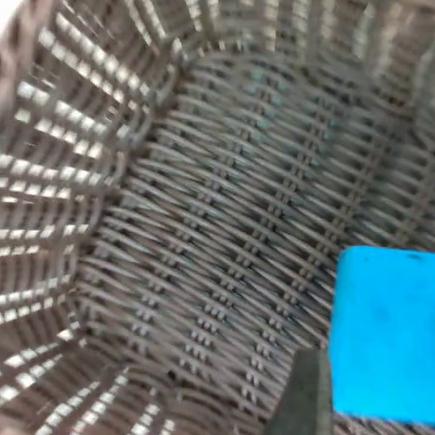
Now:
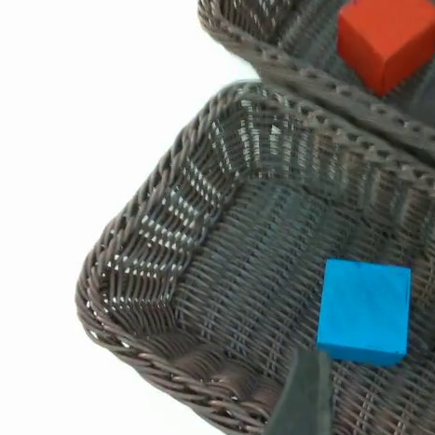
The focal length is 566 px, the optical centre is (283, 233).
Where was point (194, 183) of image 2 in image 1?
[86, 70]
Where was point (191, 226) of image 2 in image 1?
[94, 154]
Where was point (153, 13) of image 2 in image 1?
out of view
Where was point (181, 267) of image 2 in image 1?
[85, 227]
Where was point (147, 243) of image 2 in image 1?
[3, 197]
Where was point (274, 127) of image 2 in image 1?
out of view
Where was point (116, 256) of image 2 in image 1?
out of view
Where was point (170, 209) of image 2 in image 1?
[42, 127]
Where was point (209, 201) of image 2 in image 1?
[125, 103]
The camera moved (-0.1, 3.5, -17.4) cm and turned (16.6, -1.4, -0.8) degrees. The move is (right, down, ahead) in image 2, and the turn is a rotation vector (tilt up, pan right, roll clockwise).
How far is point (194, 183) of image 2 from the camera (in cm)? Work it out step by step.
Match in image 1: (86, 70)
Lens distortion: small
Without the rotation = (86, 70) rotated by (-16.6, 1.4, 0.8) degrees = (110, 236)
Disparity in x = 110 − 194 = -84 px
Pixels from centre = 110 − 283 = -173 px
Depth = (focal length × move right − pixels from centre × move ahead) ÷ disparity = (566 × (-0.1) − (-173) × (-17.4)) ÷ (-84) = (-56.6 − 3010.2) ÷ (-84) = -3066.8 ÷ (-84) = 36.5 cm
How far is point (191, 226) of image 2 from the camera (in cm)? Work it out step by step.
Match in image 1: (94, 154)
Lens distortion: small
Without the rotation = (94, 154) rotated by (-16.6, 1.4, 0.8) degrees = (109, 317)
Disparity in y = 317 − 226 = 91 px
Pixels from centre = 317 − 233 = 84 px
Depth = (focal length × move down − pixels from centre × move ahead) ÷ disparity = (566 × 3.5 − 84 × (-17.4)) ÷ 91 = (1981 − (-1461.6)) ÷ 91 = 3442.6 ÷ 91 = 37.8 cm
